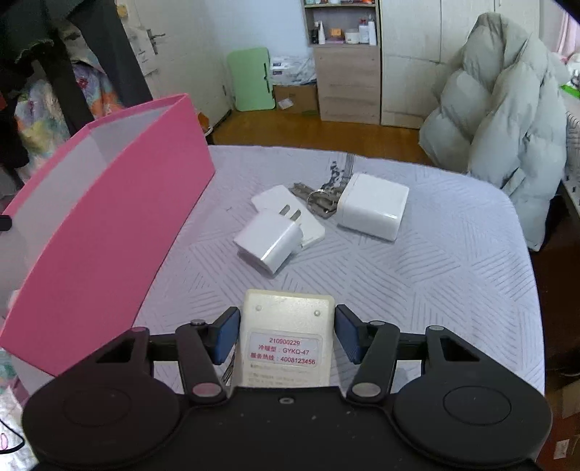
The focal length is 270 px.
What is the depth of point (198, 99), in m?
1.76
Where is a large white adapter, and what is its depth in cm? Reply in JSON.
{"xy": [373, 207], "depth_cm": 20.7}
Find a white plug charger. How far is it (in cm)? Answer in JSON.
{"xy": [268, 243], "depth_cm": 20.2}
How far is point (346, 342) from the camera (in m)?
0.11
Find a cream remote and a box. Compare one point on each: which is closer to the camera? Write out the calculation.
Cream remote: at (286, 326), depth ≈ 12.2 cm
Box: at (109, 232), depth ≈ 17.2 cm
Compare the depths: 12.2 < 17.2
Closer to the camera: cream remote
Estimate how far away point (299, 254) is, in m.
0.22
